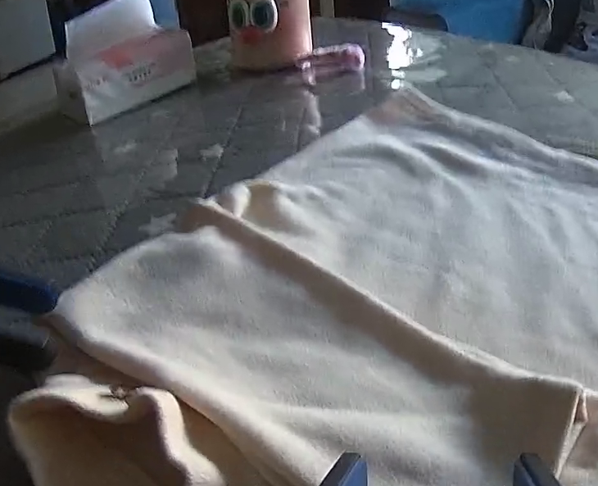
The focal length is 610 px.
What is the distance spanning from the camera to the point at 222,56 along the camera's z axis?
0.694m

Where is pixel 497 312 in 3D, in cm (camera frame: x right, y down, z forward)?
(8.6, 3.0, 25.3)

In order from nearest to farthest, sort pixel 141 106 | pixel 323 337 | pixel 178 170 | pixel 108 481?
pixel 108 481 → pixel 323 337 → pixel 178 170 → pixel 141 106

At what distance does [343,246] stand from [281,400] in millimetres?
119

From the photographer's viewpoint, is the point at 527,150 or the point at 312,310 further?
the point at 527,150

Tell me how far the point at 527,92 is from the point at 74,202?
37.3cm

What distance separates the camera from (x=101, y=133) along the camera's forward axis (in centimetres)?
52.6

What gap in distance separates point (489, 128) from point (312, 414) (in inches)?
10.83

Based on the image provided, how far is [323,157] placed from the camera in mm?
389

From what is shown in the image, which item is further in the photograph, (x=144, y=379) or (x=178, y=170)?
(x=178, y=170)

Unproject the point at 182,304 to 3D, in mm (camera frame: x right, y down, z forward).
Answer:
(-51, 25, 259)

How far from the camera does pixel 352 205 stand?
0.345m

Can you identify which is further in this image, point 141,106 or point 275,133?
point 141,106

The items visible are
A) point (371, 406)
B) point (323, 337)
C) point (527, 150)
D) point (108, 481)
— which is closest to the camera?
point (108, 481)

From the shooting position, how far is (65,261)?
347 mm

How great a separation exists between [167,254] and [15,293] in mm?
78

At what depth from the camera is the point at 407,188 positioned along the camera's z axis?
1.165ft

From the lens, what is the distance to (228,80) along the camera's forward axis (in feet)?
1.961

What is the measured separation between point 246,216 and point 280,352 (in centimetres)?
12.0

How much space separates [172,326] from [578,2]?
1.861 metres

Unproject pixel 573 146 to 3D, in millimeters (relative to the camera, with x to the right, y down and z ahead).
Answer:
(186, -71, 389)

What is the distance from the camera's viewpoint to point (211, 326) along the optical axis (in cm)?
24.8

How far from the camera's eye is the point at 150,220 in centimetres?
36.8
